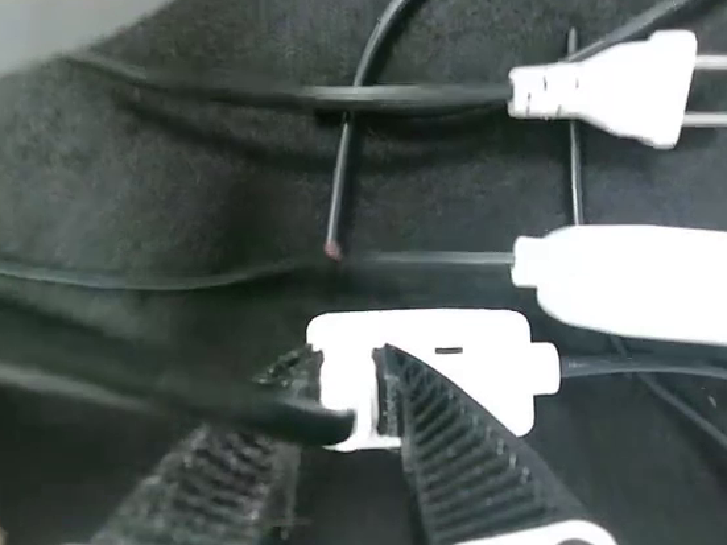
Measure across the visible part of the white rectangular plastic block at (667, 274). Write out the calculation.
Actual size ≈ 2.3 cm
Edge pixels: (662, 339), (671, 228)
Size in pixels = sqrt((671 - 662)^2 + (339 - 228)^2) = 111 px
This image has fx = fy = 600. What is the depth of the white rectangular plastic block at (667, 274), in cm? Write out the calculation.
Distance from the camera = focal length * actual size / size in pixels = 600 * 2.3 / 111 = 12.4 cm
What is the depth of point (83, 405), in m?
0.15
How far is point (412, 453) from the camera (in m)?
0.10
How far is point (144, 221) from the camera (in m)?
0.15
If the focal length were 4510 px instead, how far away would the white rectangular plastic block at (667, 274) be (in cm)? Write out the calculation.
Distance from the camera = focal length * actual size / size in pixels = 4510 * 2.3 / 111 = 93.5 cm
